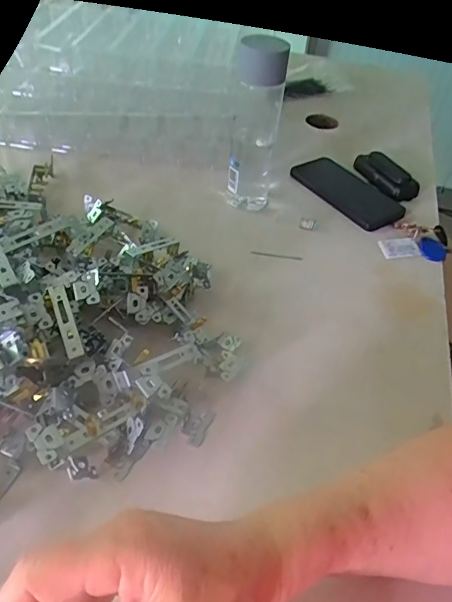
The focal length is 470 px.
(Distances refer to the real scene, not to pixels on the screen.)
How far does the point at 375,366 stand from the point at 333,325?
0.196 feet

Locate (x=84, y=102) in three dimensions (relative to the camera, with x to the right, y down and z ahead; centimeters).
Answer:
(-19.6, -27.6, 65.4)

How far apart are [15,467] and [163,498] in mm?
117

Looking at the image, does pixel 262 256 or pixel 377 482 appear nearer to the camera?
pixel 377 482

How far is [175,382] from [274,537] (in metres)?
0.175

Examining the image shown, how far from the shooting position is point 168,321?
0.466 meters

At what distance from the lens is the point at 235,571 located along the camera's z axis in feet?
0.777

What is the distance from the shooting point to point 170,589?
0.221 meters

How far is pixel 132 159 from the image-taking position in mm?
699

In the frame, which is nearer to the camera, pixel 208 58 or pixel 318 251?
pixel 318 251

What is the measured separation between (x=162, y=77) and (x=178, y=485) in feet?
1.699

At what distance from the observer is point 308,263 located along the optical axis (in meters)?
0.569

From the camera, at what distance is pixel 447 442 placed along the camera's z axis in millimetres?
332

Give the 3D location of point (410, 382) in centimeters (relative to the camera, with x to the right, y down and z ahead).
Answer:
(17.6, 7.7, 45.0)

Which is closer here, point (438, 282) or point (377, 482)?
point (377, 482)

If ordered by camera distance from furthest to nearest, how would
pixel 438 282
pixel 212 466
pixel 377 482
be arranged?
1. pixel 438 282
2. pixel 212 466
3. pixel 377 482

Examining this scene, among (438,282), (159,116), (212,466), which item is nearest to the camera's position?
(212,466)

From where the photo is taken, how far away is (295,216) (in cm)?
62.2

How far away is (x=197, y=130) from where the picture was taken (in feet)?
2.220

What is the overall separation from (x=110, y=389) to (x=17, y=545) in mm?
127

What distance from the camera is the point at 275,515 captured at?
275 millimetres

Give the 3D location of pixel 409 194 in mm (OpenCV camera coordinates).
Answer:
(279, -161, 716)

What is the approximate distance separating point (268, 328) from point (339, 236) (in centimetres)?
20.2
